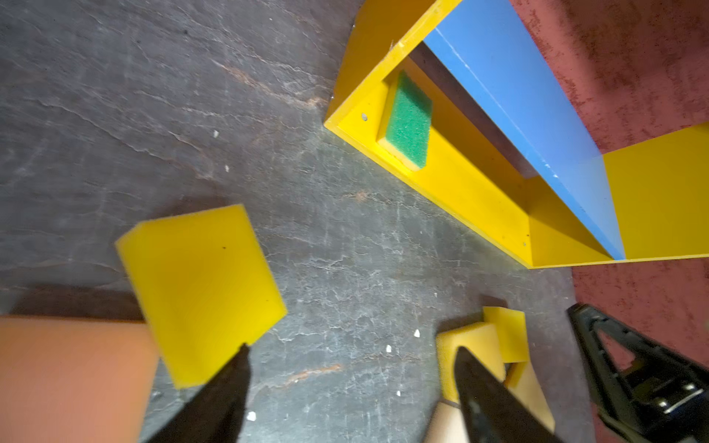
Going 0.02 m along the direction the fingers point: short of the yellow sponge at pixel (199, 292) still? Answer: Yes
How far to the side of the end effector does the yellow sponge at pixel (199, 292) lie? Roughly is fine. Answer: Left: 0.09 m
